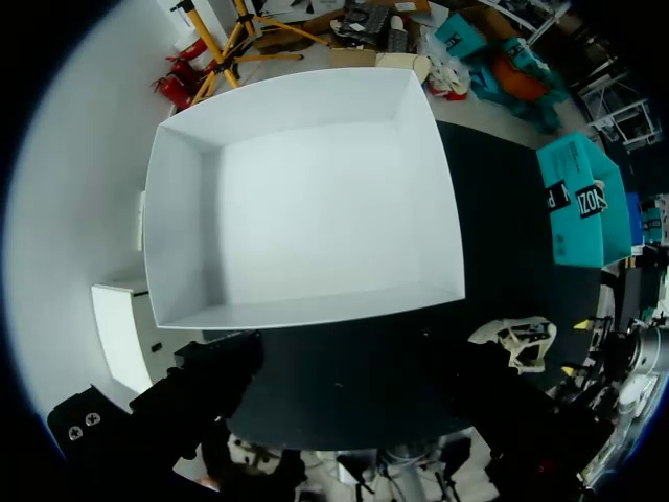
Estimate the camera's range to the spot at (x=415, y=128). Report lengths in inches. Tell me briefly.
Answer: 10.1 in, roughly.
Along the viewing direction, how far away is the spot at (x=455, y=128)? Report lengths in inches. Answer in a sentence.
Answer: It's about 13.6 in away.
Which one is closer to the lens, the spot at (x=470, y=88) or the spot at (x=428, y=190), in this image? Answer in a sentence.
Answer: I'd say the spot at (x=428, y=190).
